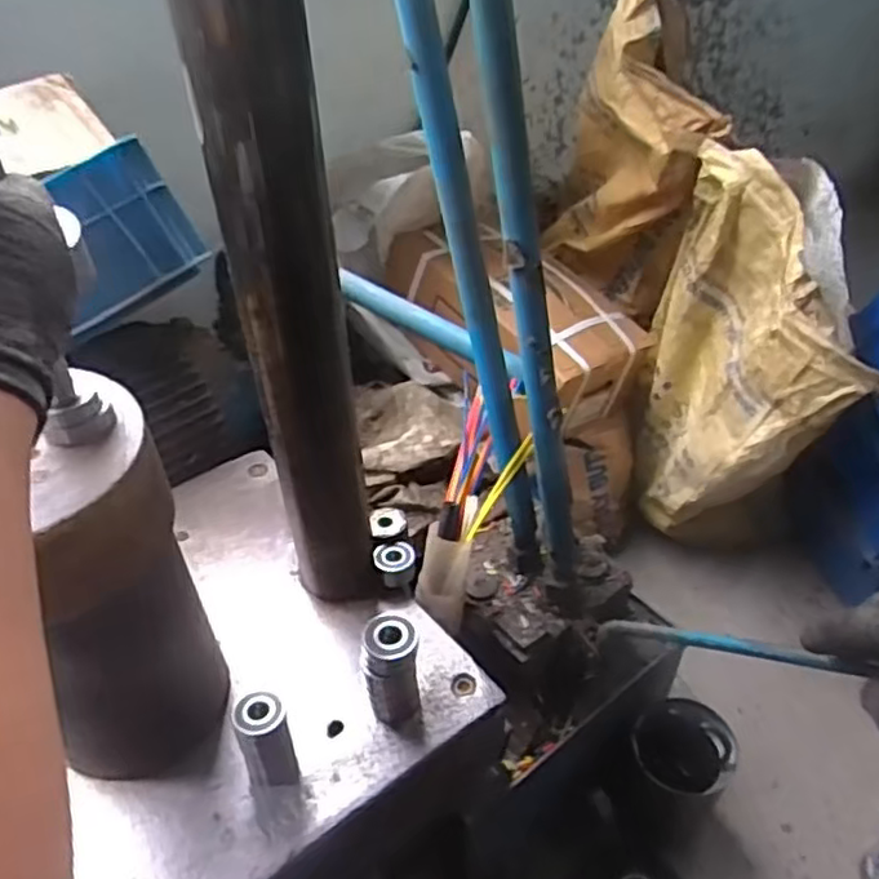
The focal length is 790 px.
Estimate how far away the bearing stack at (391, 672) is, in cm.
58.6
